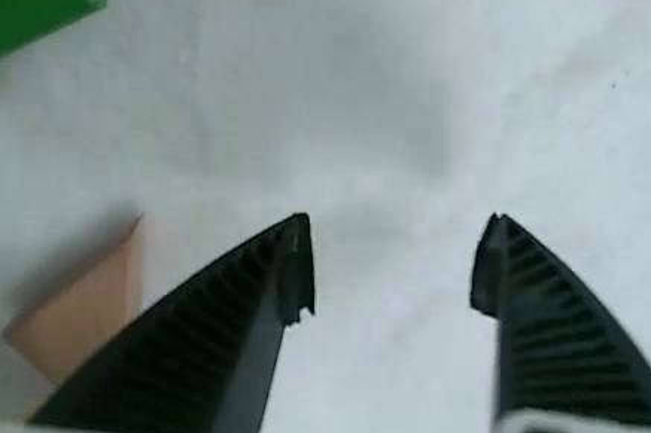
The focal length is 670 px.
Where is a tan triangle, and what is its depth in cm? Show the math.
Pixel: (88, 302)
Endpoints: (27, 359), (142, 256)
Size in the image = √((142 - 27)² + (359 - 256)²) = 154 px
True size ≈ 2.8 cm
Depth = focal length · true size / size in the image = 670 · 2.8 / 154 = 12.2 cm
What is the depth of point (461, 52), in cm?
12.8
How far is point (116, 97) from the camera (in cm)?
12.2
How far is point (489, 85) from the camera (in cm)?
13.0
